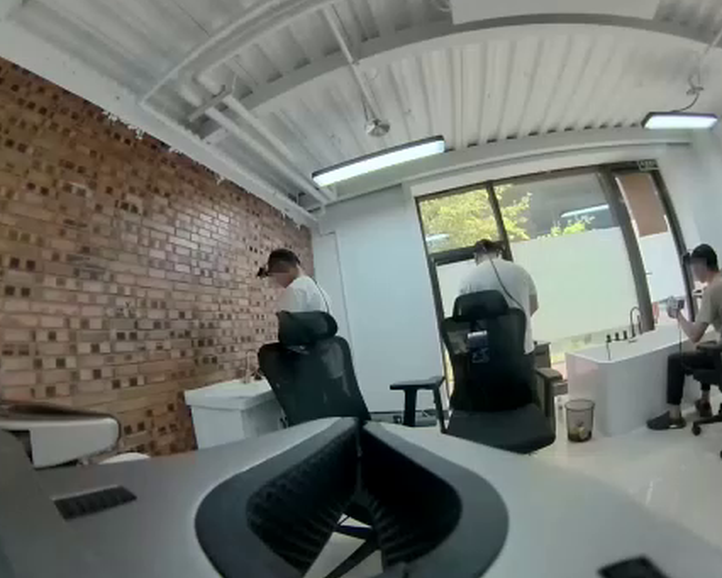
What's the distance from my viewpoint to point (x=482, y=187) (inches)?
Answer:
~110.6in.
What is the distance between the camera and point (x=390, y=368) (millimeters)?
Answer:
~2840mm.
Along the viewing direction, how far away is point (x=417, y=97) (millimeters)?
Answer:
~1950mm.
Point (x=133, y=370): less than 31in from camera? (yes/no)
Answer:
No.
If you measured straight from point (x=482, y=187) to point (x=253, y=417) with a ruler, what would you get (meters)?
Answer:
~3.215m.
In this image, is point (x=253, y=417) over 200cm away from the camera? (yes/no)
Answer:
No.
